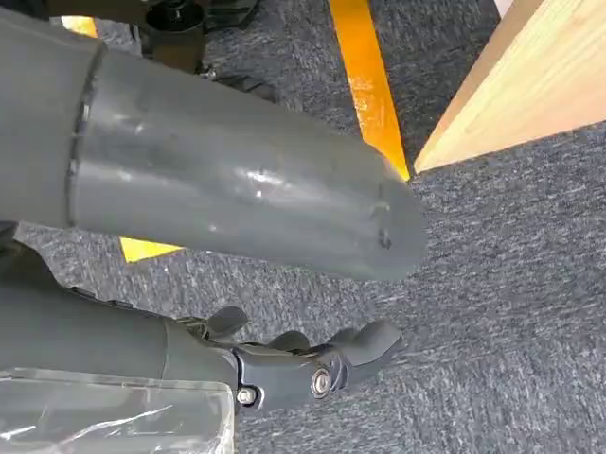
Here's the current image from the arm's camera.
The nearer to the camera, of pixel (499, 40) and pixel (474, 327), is pixel (499, 40).
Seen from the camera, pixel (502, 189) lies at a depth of 0.664 meters.
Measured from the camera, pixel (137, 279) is 0.769 meters away.
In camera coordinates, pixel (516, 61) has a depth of 0.233 meters.
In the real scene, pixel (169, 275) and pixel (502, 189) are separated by 0.597 meters, point to point.
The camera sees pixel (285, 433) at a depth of 0.730 meters.
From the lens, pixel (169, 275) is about 0.760 meters away.
